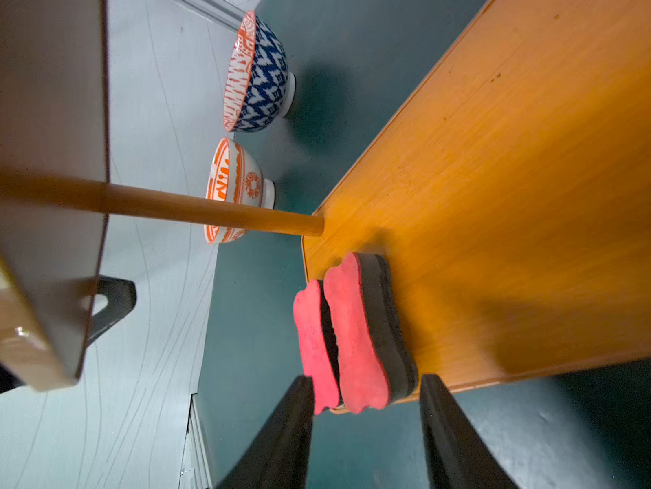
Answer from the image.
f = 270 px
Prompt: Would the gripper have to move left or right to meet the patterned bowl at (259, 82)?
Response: left

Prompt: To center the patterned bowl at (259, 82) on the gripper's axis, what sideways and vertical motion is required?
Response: 102 millimeters to the left, 97 millimeters up

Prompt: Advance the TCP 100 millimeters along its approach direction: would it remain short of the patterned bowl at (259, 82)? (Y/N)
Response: Y

